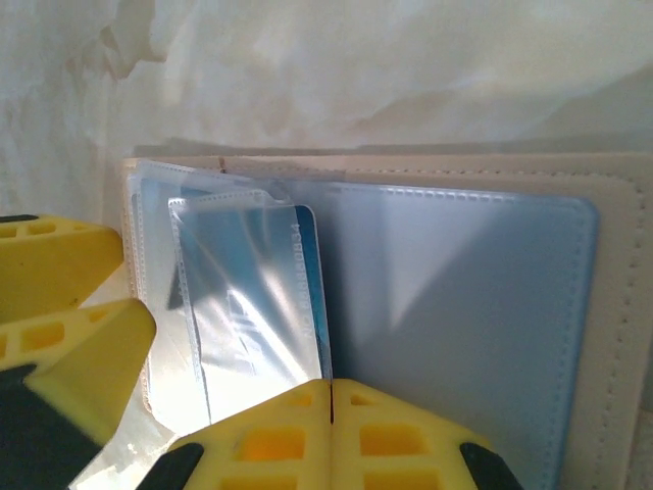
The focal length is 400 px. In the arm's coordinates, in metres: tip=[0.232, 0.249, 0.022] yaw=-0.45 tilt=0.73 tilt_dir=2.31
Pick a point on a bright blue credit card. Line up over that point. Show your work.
Bright blue credit card: at (308, 267)
Spot straight below the gripper: (355, 382)
Offset right in the image ~ -0.009 m
Offset up in the image ~ 0.030 m
Image right, in the arm's axes = (cos(yaw), sin(yaw)) = (cos(-0.45), sin(-0.45)) = (0.900, -0.435)
Image up, in the arm's axes = (-sin(yaw), cos(yaw)) = (0.435, 0.900)
Move = offset right * image right + offset up * image up = -0.009 * (0.900, -0.435) + 0.030 * (0.435, 0.900) = (0.005, 0.031) m
New position = tip + move = (0.232, 0.249) + (0.005, 0.031) = (0.237, 0.280) m
Distance to move = sqrt(0.005**2 + 0.031**2) = 0.031 m
Lined up already (within 0.02 m)? 0.031 >= 0.02, so no
